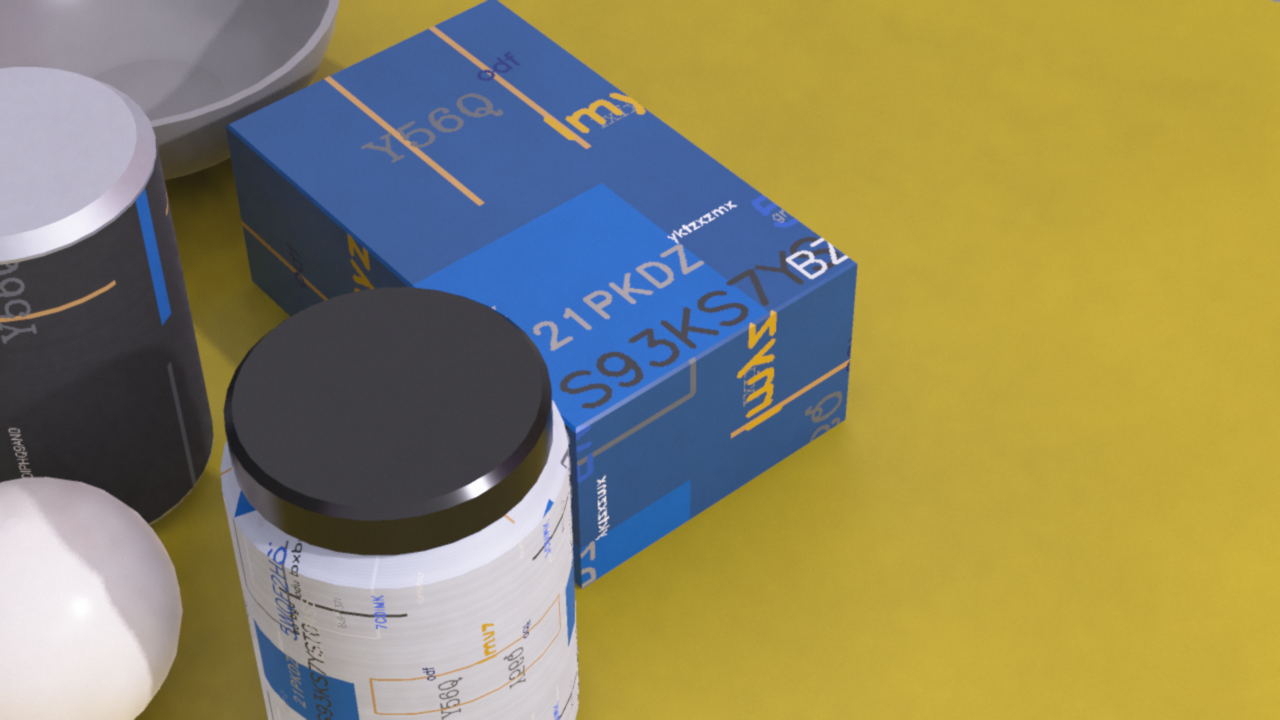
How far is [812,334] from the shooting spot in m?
0.60

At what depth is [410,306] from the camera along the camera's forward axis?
51.0 cm

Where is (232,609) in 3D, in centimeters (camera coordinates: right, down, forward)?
(-10.6, 6.5, 59.3)

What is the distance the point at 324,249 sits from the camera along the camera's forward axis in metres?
0.63

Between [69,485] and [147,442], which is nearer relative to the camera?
[69,485]

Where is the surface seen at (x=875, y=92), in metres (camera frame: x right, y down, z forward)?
(0.077, -0.087, 0.747)

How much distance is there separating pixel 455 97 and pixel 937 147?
0.17 meters

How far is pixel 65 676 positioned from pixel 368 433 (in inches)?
3.96

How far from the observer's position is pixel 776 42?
766 millimetres

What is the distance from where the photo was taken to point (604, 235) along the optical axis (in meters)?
0.61

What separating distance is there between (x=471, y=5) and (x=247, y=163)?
0.17 metres

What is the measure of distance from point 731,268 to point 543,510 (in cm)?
12.7

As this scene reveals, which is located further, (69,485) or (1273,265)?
(1273,265)

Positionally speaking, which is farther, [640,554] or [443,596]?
[640,554]

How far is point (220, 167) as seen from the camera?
2.369 feet

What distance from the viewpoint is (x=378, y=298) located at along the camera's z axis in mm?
512

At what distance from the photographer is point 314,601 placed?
0.48 meters

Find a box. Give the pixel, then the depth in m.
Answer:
[571, 248], 0.602 m
